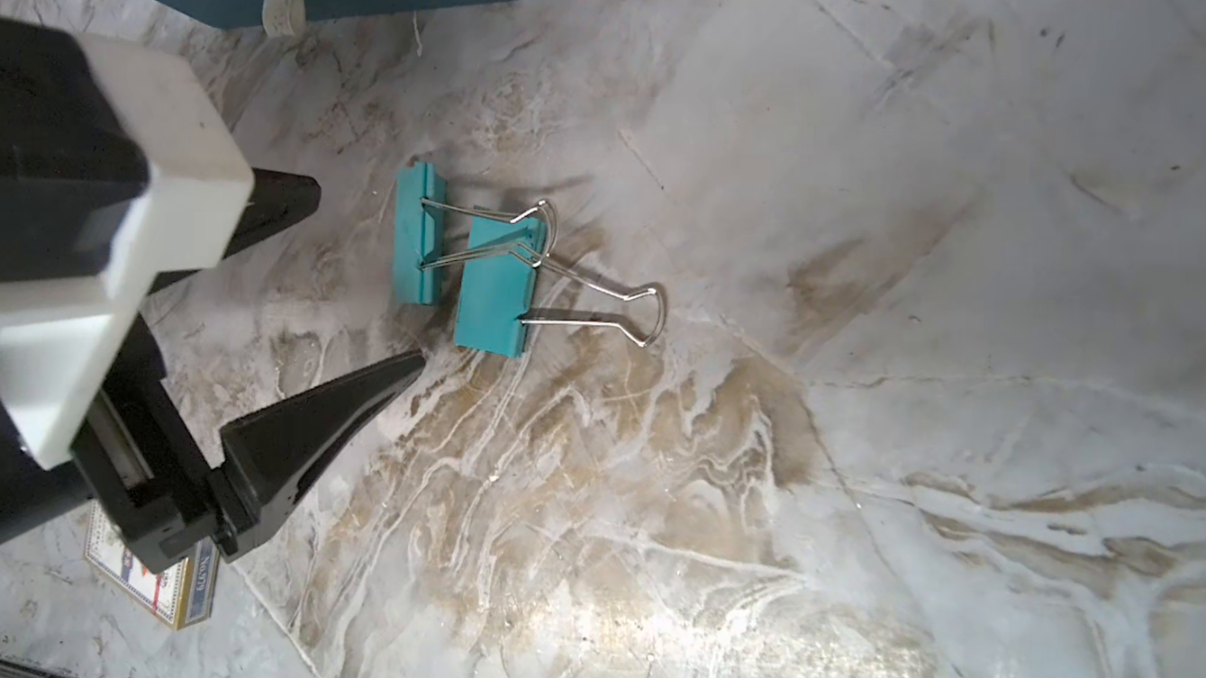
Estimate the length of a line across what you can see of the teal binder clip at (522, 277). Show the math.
Real size ≈ 6.0 cm
Endpoints: (499, 354), (546, 199)
Size in pixels = √((546 - 499)² + (354 - 199)²) = 162 px
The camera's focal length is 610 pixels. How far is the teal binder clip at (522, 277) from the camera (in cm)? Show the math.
Distance from the camera = focal length · real size / size in pixels = 610 · 6.0 / 162 = 22.6 cm
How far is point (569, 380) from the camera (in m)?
0.237
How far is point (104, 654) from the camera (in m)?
0.376
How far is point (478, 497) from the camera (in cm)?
25.8
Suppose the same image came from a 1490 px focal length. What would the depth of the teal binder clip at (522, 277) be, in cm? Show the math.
Distance from the camera = focal length · real size / size in pixels = 1490 · 6.0 / 162 = 55.2 cm
